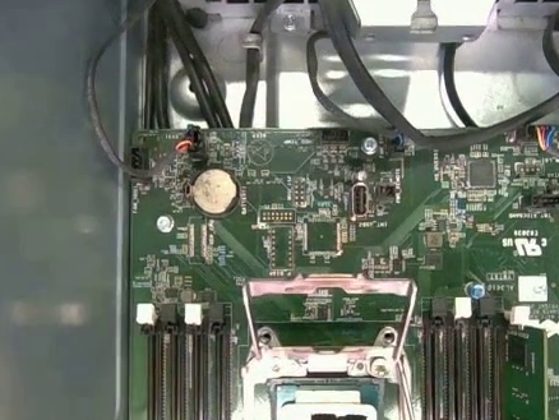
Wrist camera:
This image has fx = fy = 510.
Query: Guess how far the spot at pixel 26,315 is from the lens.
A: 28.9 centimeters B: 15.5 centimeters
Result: B
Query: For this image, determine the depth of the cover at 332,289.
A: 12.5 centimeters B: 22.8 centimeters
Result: B
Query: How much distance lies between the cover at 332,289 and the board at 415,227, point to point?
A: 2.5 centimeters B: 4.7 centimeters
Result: B
